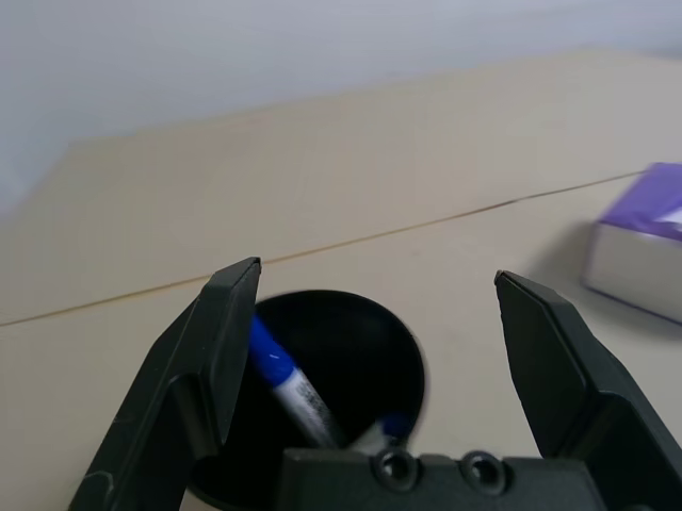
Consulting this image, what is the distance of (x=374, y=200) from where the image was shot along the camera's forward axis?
0.436 metres

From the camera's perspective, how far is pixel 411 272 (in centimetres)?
34.0

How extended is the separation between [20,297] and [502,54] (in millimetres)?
840

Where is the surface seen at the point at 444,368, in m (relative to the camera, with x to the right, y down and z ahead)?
(0.066, 0.070, 0.262)

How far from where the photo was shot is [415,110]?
2.034 feet

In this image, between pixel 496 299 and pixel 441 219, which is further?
pixel 441 219

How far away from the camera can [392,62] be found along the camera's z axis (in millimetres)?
769

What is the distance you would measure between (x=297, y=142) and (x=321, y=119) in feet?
0.265

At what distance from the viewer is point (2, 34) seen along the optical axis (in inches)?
26.17

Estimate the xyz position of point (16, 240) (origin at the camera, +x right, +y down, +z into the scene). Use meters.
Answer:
(-0.383, -0.021, 0.490)

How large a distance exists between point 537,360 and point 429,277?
0.770ft

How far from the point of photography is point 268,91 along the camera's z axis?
0.764m

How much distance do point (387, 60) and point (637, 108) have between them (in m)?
0.415

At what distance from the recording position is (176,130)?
0.727m

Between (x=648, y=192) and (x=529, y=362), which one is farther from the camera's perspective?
(x=648, y=192)

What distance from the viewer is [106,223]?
0.490 meters

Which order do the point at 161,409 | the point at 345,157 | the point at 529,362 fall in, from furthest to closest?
1. the point at 345,157
2. the point at 529,362
3. the point at 161,409
